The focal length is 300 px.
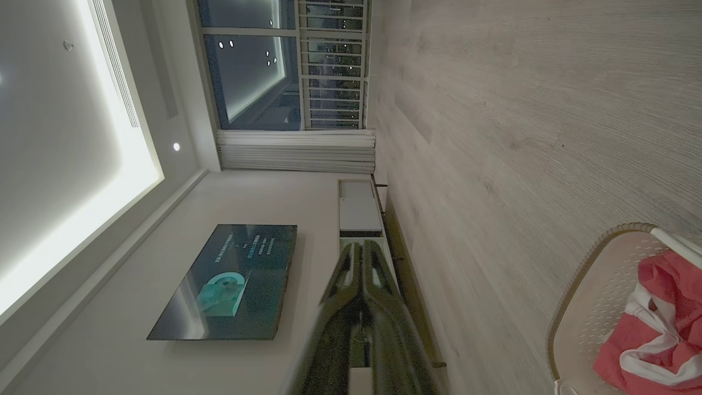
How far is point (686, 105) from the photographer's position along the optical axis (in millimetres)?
409

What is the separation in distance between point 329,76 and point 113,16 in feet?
7.735

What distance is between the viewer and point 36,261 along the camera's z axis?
7.130ft

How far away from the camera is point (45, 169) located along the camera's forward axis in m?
2.335

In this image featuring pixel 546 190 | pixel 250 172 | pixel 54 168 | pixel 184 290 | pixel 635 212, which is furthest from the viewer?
pixel 250 172

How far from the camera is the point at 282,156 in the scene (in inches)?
157.12

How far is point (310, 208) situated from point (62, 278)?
2.028m

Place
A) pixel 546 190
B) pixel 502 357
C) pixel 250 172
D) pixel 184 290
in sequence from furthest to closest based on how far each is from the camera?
pixel 250 172
pixel 184 290
pixel 502 357
pixel 546 190

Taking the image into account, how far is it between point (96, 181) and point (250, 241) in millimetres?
1593

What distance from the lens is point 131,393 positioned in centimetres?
153.4

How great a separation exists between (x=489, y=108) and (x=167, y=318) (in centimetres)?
209.6

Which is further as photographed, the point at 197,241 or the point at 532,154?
the point at 197,241

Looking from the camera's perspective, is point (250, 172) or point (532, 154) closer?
point (532, 154)

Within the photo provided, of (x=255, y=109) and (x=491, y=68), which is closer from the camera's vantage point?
(x=491, y=68)

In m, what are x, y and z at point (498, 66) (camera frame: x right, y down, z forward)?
(0.474, -0.418, 0.946)

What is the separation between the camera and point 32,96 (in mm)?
2294

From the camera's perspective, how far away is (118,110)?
122.43 inches

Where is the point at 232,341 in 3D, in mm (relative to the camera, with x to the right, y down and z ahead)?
(-702, 859, 1777)

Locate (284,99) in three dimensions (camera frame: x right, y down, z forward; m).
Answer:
(-0.950, -1.392, 4.334)

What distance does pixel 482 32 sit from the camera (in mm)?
1057

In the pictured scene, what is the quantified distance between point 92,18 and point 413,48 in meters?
3.124

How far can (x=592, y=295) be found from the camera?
440 millimetres

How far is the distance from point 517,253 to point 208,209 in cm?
309.1
